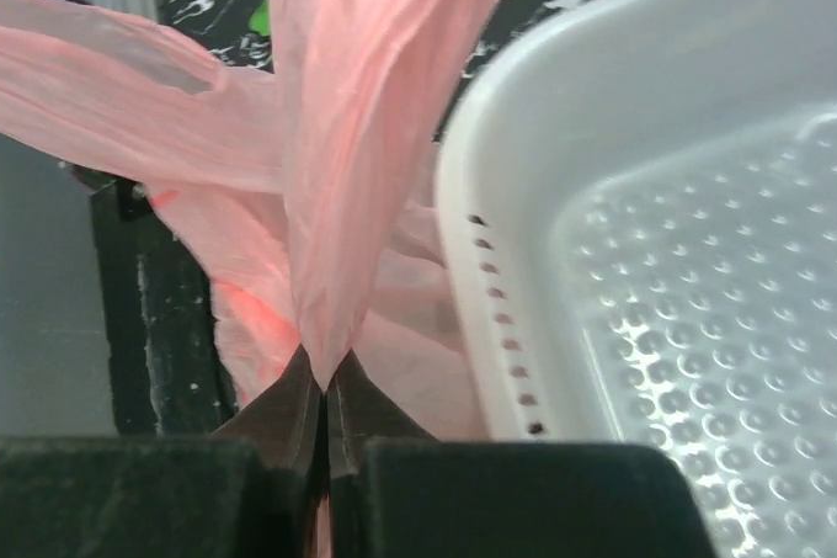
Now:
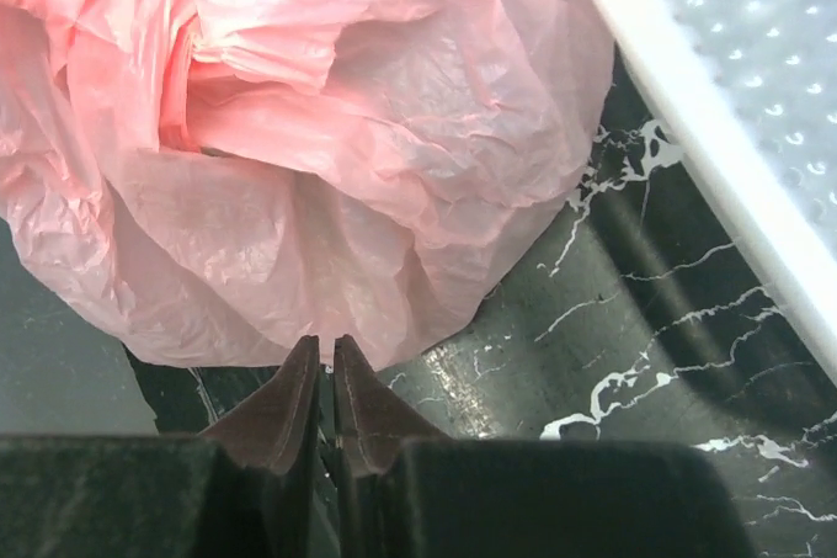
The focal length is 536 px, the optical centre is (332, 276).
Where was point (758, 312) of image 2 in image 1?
hidden
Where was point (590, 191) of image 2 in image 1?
hidden
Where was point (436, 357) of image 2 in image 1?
hidden
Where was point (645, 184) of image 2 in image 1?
hidden
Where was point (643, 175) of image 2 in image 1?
hidden
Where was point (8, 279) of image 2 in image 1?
[36, 292]
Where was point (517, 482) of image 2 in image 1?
on the gripper
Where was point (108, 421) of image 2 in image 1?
[81, 432]
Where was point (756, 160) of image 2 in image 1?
[503, 379]
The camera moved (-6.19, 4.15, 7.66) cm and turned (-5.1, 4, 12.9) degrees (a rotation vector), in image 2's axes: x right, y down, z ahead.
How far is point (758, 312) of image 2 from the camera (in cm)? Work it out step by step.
Match in image 1: hidden, so can't triangulate
Depth by eye ≈ 27.1 cm
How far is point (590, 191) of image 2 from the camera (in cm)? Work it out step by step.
Match in image 1: hidden, so can't triangulate
Depth by eye ≈ 30.5 cm
